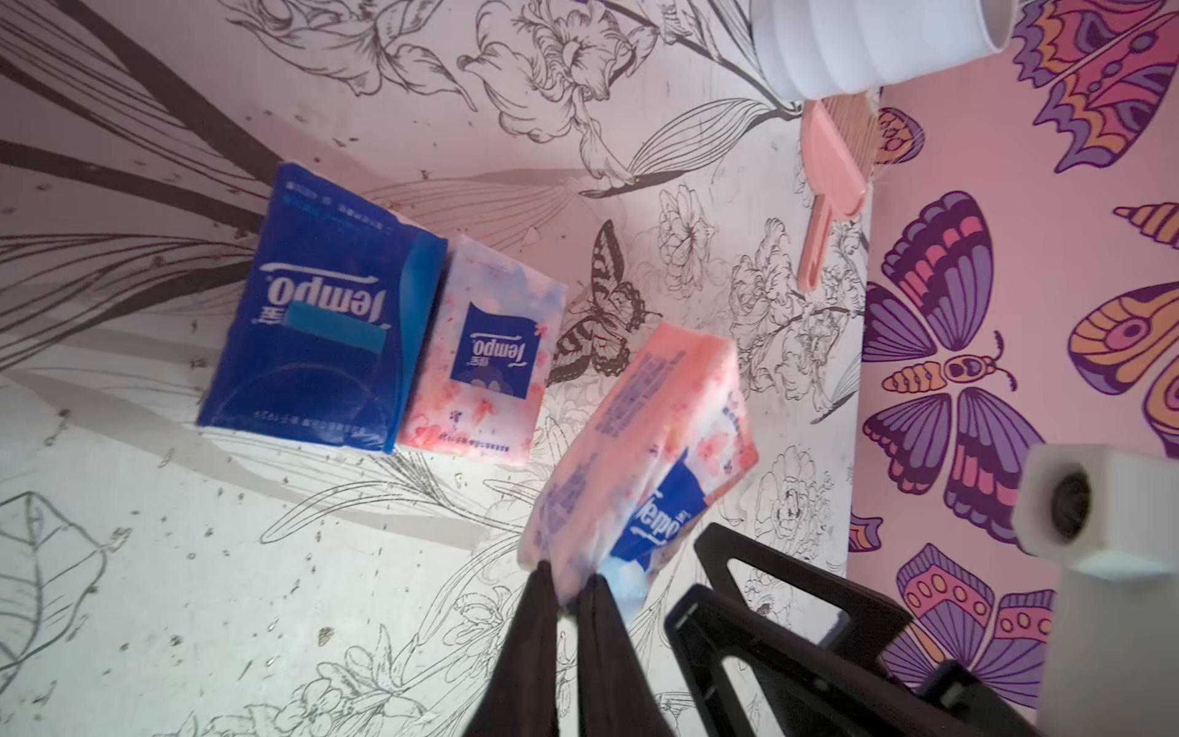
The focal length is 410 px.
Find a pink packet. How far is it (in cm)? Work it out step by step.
Pixel: (473, 413)
Endpoints: (461, 455), (513, 259)
Span in pixels = √((513 − 461)² + (455 − 259)²) = 203 px
Real span ≈ 6.9 cm
Depth = focal length × real span ÷ span in pixels = 410 × 6.9 ÷ 203 = 13.9 cm
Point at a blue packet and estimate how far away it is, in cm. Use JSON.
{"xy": [313, 377], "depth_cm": 11.8}
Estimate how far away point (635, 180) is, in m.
0.224
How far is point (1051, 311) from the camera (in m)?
0.360
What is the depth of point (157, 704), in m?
0.125
